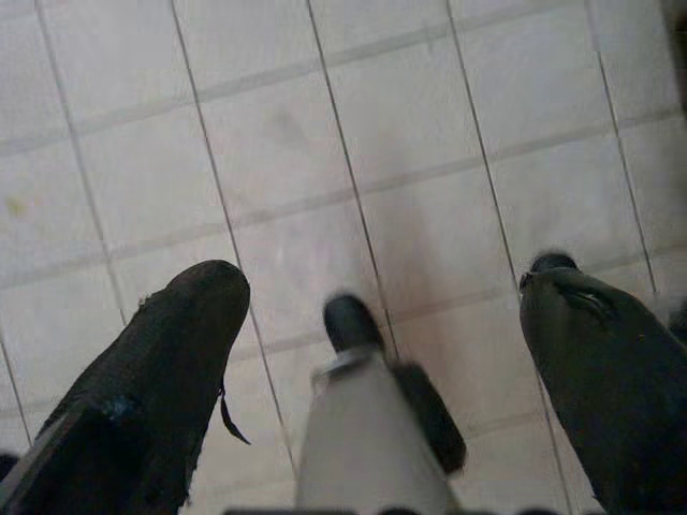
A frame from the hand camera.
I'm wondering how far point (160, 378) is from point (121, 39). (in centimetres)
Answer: 74.0 cm
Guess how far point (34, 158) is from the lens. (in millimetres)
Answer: 657 mm
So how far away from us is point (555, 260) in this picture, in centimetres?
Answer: 61.9 cm
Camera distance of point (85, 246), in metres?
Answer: 0.663 m
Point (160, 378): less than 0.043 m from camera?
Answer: no
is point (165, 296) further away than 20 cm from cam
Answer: no
